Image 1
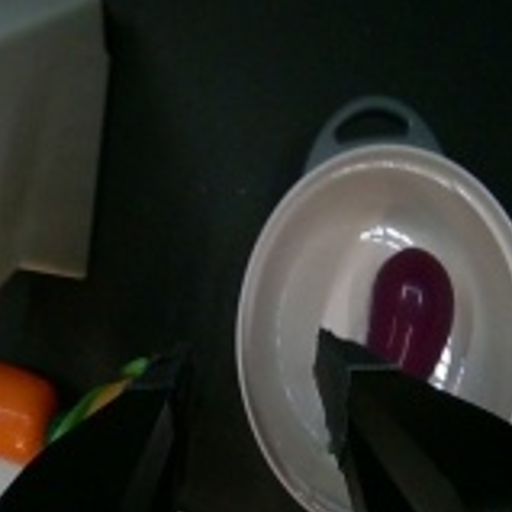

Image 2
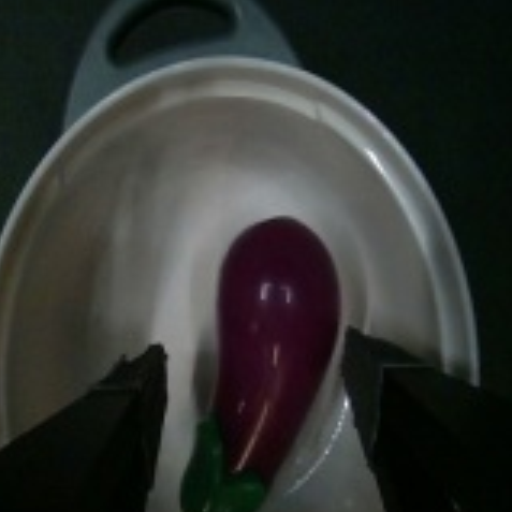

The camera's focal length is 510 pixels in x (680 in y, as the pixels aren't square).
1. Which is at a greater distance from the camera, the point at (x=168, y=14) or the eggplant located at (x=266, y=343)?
point at (x=168, y=14)
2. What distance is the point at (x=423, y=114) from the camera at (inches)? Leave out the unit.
6.2
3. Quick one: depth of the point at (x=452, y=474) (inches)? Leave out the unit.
3.6
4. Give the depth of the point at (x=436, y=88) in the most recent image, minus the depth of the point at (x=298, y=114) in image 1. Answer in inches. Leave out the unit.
-3.8
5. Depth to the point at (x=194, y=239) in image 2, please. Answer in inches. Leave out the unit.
5.9
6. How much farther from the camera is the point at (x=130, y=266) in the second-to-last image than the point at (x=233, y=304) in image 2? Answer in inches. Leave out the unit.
4.9
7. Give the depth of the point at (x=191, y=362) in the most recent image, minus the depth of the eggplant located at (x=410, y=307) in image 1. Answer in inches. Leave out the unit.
-2.4
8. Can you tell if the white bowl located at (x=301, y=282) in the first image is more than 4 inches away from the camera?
yes
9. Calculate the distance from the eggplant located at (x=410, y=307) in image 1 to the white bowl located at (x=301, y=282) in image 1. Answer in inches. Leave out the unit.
2.0
